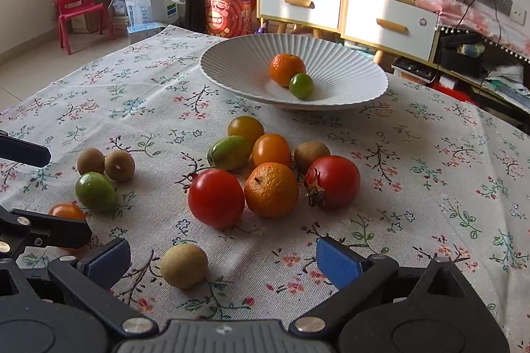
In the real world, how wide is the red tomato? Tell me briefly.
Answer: It's about 3.6 cm across.
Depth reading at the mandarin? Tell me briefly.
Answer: Roughly 17.7 cm from the viewpoint.
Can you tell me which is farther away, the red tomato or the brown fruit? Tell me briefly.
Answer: My answer is the red tomato.
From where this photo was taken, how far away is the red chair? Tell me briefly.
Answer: It's 156.9 cm away.
